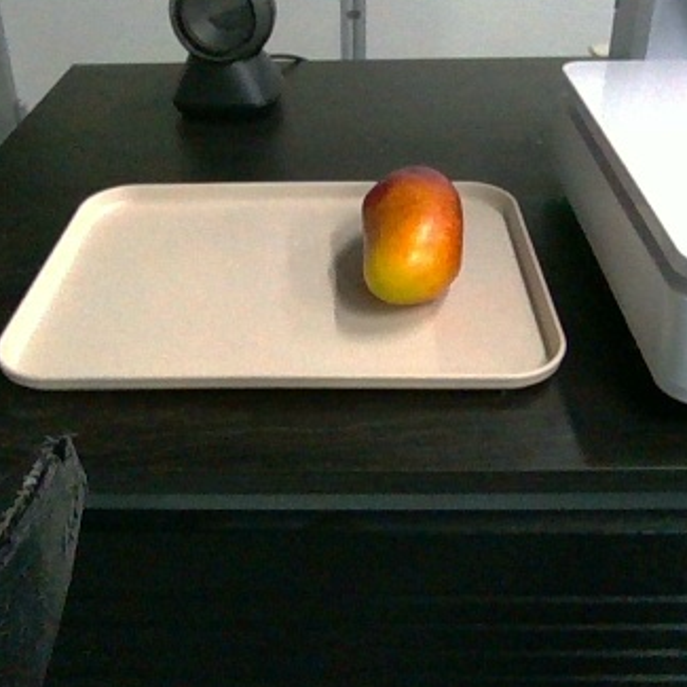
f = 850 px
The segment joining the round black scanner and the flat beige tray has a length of 31.5 cm.
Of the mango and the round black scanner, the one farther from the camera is the round black scanner.
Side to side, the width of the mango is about 5.8 cm.
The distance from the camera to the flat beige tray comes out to 51.1 cm.
